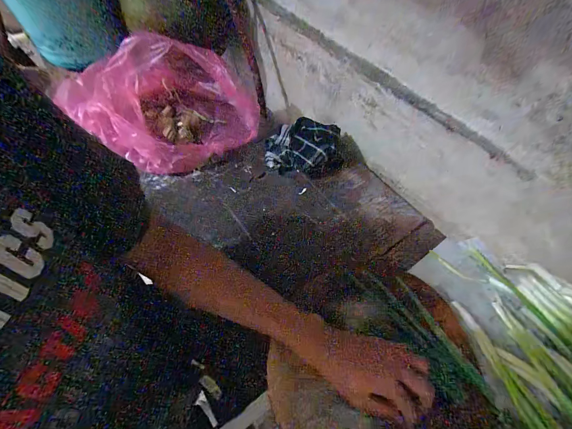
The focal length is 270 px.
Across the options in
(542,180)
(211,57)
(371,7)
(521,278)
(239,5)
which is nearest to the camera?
(542,180)

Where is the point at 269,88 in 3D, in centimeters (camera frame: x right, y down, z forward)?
(-5.2, -37.9, 81.4)

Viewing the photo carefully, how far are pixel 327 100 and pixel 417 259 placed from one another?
386 millimetres

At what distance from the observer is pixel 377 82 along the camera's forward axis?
46.6cm

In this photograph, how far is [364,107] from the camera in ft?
1.738

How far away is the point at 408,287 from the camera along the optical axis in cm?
41.2

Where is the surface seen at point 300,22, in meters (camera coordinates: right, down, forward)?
(0.030, -0.399, 0.561)

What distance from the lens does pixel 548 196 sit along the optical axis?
0.371 m

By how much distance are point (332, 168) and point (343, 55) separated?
20.5 centimetres

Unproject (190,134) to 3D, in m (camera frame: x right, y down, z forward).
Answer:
(-0.225, -0.188, 0.637)

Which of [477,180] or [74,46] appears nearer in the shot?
[477,180]

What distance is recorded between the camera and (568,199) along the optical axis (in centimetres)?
35.8

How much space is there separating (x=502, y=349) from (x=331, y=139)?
1.416 feet

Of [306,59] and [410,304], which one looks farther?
[306,59]

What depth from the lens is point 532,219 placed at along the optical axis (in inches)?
15.74

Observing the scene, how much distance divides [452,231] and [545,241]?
0.421ft

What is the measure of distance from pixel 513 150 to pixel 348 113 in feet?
0.989

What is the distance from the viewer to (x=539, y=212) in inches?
15.32

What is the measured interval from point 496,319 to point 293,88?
654 mm

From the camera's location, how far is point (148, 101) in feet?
2.216

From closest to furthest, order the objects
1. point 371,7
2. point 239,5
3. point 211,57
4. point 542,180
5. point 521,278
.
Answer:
point 542,180, point 521,278, point 371,7, point 211,57, point 239,5

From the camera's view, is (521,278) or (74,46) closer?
(521,278)

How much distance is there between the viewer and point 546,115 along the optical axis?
321 millimetres
